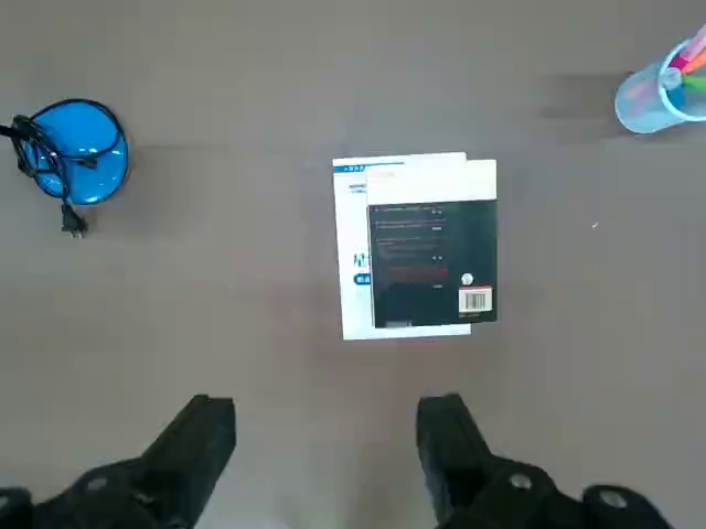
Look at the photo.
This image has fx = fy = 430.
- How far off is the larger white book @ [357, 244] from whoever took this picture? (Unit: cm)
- 55.7 cm.
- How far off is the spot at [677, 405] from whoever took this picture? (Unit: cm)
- 62.4 cm.
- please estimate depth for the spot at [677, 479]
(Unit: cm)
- 64.0 cm.
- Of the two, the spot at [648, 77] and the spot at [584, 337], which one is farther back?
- The spot at [584, 337].
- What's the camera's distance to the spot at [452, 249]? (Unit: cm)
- 54.3 cm.
